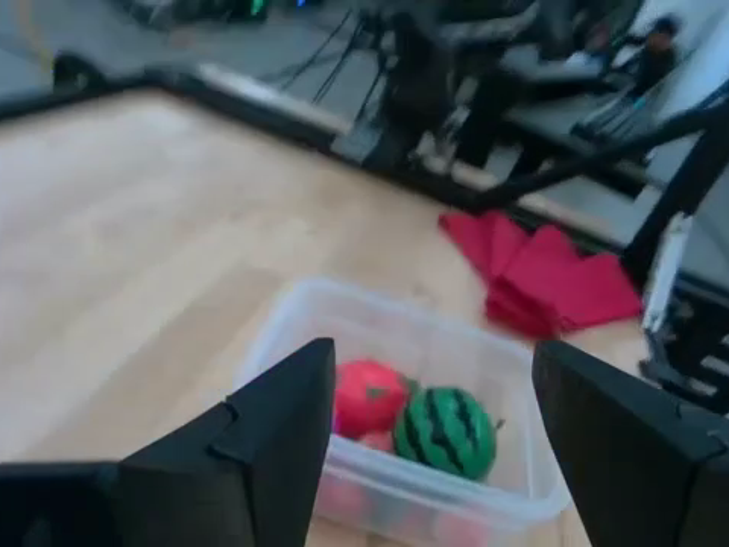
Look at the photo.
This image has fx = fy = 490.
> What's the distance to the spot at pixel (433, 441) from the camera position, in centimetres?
25.8
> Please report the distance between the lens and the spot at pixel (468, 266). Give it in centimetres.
53.7
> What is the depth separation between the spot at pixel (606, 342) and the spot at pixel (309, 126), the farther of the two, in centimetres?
20.7
